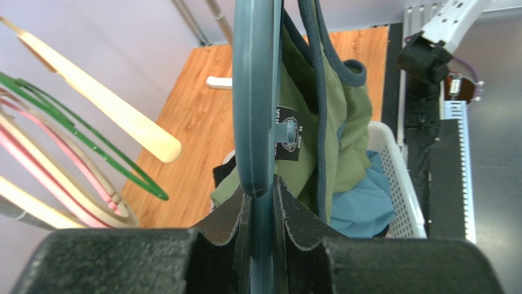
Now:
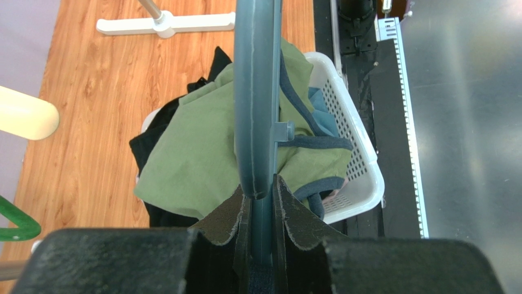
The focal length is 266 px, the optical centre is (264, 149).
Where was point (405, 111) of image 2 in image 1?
[464, 187]
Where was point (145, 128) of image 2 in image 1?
[226, 161]
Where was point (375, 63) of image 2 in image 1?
[436, 139]
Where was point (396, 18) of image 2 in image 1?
[463, 102]
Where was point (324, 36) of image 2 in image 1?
[391, 109]
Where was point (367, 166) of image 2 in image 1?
[414, 228]
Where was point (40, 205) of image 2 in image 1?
[132, 207]
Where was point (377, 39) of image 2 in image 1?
[441, 117]
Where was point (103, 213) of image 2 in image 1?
[176, 224]
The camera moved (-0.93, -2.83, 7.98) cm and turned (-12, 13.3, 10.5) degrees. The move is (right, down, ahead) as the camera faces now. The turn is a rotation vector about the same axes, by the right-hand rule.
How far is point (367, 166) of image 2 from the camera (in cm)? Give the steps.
In image 1: (414, 228)
Lens distortion: small
Corrected for the turn = (414, 228) rotated by (12, -13.3, -10.5) degrees = (344, 146)
Parallax in x = 344 - 367 = -23 px
Pixels from centre = 344 - 264 = 80 px
Depth = (focal length · move right - pixels from centre · move ahead) / parallax = (266 · (-0.93) - 80 · 7.98) / (-23) = (-247.38 - 638.4) / (-23) = -885.78 / (-23) = 38.5 cm
